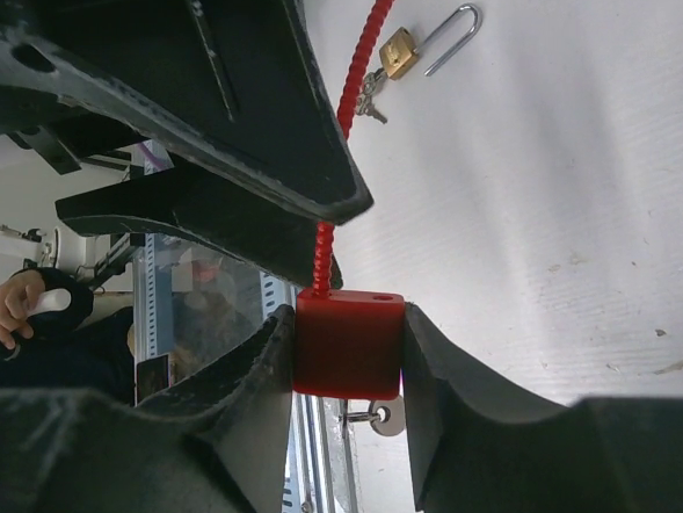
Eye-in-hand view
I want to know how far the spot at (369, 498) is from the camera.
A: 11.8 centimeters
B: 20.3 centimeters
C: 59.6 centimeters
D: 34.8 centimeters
D
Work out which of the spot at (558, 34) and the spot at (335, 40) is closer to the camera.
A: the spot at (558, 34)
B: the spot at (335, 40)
A
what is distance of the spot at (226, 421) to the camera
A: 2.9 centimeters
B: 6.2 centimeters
B
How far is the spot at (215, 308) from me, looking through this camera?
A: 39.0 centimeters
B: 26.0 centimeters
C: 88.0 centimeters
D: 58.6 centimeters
D
